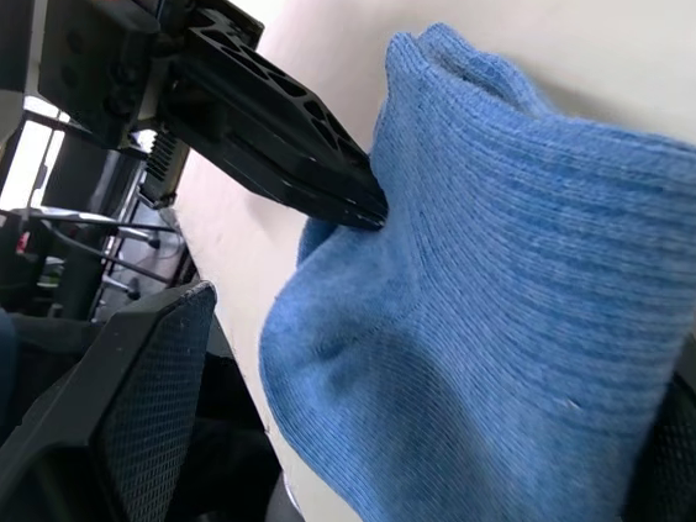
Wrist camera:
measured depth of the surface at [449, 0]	5.6 in
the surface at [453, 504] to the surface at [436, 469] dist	0.3 in
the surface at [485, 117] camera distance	2.8 in
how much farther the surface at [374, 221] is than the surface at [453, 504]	1.8 in
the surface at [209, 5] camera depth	5.8 in
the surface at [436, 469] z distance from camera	3.6 in
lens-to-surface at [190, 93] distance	5.1 in
